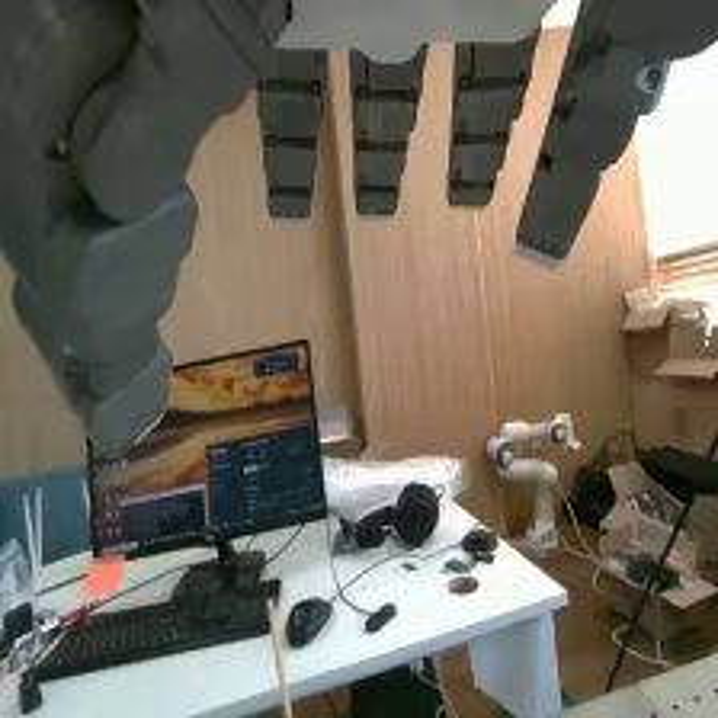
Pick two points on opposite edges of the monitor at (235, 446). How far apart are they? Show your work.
Actual size: about 50.9 cm
Edge pixels: (92, 468), (314, 435)
Size in the image = sqrt((314 - 92)^2 + (468 - 435)^2) = 224 px
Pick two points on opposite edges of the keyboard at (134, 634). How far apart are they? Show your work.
Actual size: about 40.2 cm
Edge pixels: (51, 652), (264, 608)
Size in the image = sqrt((264 - 51)^2 + (652 - 608)^2) = 217 px
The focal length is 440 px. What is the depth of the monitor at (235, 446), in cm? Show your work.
Depth = focal length * actual size / size in the image = 440 * 50.9 / 224 = 100.0 cm
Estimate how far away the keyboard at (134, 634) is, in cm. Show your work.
Depth = focal length * actual size / size in the image = 440 * 40.2 / 217 = 81.5 cm
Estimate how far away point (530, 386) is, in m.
2.795
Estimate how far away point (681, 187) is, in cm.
280.3
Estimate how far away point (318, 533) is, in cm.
115.6
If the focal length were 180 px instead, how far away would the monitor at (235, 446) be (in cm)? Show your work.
Depth = focal length * actual size / size in the image = 180 * 50.9 / 224 = 40.9 cm
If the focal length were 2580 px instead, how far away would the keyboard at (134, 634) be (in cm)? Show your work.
Depth = focal length * actual size / size in the image = 2580 * 40.2 / 217 = 478.0 cm
